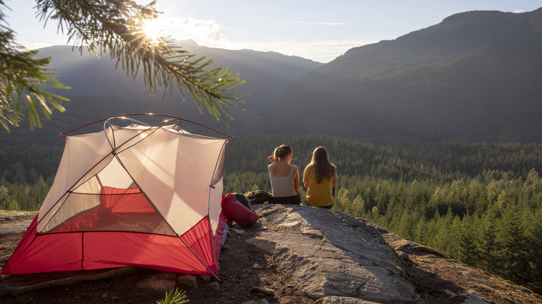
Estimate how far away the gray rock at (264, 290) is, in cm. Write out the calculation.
Opposite edges: (252, 288), (274, 292)
True size ≈ 31.1 cm
Apparent size = √((274 - 252)² + (292 - 288)²) = 22 px
Focal length ≈ 330 px
Depth = focal length × true size / apparent size = 330 × 31.1 / 22 = 466.5 cm
